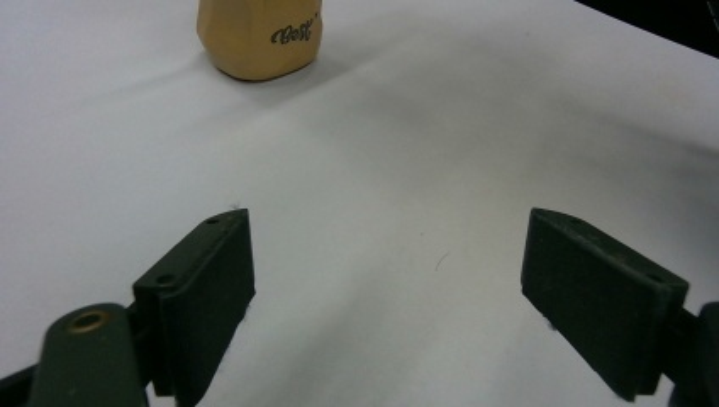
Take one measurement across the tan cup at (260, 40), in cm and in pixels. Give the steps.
Physical size ≈ 7.8 cm
Opposite edges: (200, 40), (319, 40)
Size in pixels = 319 − 200 = 119 px
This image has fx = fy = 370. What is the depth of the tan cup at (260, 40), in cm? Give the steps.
Depth = focal length × physical size / size in pixels = 370 × 7.8 / 119 = 24.3 cm
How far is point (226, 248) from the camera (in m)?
0.08
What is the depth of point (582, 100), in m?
0.31
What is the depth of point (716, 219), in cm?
23.7
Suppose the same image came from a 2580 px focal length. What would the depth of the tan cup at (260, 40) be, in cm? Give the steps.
Depth = focal length × physical size / size in pixels = 2580 × 7.8 / 119 = 169.1 cm
